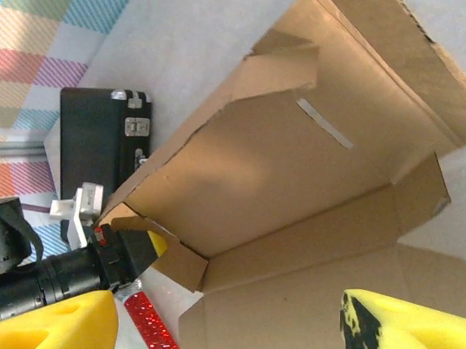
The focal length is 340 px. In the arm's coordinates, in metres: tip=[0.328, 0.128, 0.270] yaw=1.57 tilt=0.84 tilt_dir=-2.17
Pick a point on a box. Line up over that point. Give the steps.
Box: at (288, 187)
Going straight down, the gripper lands at: (420, 221)
Gap right in the picture ≈ -0.110 m
Gap up in the picture ≈ 0.021 m
Picture right, in the arm's axes = (cos(yaw), sin(yaw)) = (cos(1.57), sin(1.57)) = (0.001, 1.000)
Picture up, in the arm's axes = (-sin(yaw), cos(yaw)) = (-1.000, 0.001)
Move = gap right × picture right + gap up × picture up = -0.110 × (0.001, 1.000) + 0.021 × (-1.000, 0.001) = (-0.021, -0.110) m
Target = tip + move = (0.328, 0.128) + (-0.021, -0.110) = (0.307, 0.018) m
Length of the move = √((-0.021)² + (-0.110)²) = 0.112 m
Lined up before the move (within 0.02 m)? 0.112 ≥ 0.02, so no
